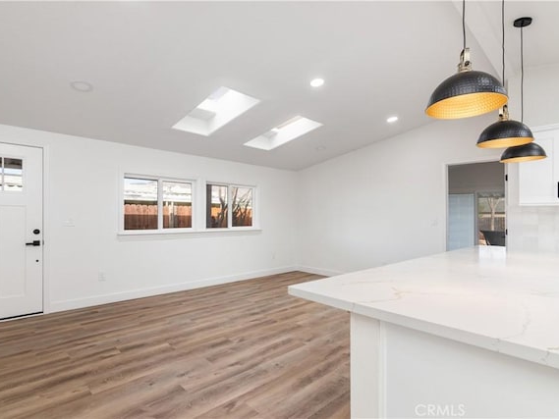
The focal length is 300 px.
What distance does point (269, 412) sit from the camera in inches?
74.7

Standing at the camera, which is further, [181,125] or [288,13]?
[181,125]

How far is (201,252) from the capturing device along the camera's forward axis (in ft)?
17.1

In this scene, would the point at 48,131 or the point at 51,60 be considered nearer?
the point at 51,60

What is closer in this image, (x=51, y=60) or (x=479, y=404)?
(x=479, y=404)

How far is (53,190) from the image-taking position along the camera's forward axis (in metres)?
3.75

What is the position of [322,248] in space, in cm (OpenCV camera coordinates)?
(93, 86, 647)

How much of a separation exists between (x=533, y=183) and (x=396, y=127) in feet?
7.63

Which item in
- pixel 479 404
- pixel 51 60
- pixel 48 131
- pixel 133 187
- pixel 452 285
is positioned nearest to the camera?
pixel 479 404

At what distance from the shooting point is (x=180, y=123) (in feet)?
13.8

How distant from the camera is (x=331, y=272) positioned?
6.25m

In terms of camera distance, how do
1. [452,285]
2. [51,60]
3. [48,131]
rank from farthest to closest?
[48,131] > [51,60] > [452,285]

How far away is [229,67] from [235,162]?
2881mm

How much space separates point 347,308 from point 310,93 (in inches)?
119

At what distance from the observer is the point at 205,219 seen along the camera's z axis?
536cm

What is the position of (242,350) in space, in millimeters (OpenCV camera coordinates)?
(-354, 1327, 2762)

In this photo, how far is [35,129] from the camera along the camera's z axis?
3.63 meters

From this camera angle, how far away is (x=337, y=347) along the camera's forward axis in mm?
2851

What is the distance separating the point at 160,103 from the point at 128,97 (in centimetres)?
34

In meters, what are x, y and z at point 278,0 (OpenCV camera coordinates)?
(-0.01, -1.56, 2.21)

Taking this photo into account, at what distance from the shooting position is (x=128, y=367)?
2.41 metres

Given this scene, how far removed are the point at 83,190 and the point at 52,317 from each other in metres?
1.65

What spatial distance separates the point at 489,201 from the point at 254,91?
275 inches
